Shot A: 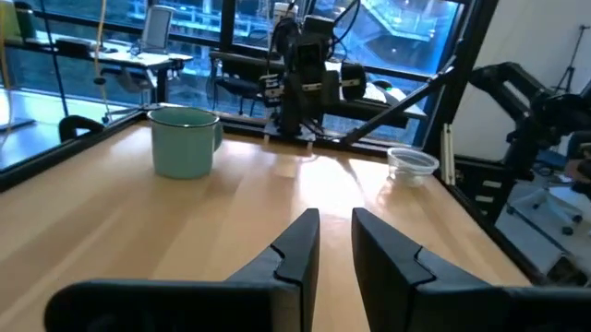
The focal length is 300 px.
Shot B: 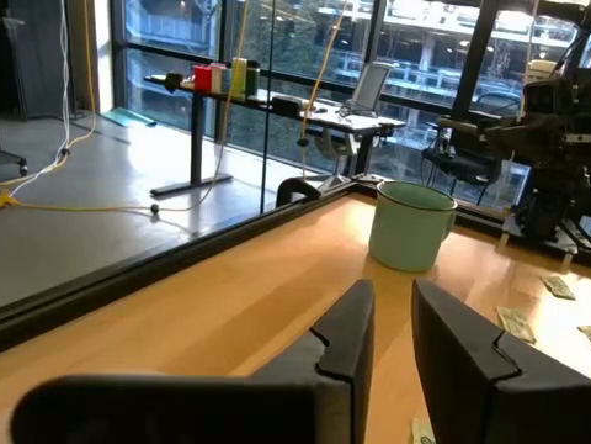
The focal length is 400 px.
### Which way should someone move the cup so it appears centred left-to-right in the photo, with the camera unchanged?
left

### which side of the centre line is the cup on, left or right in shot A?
left

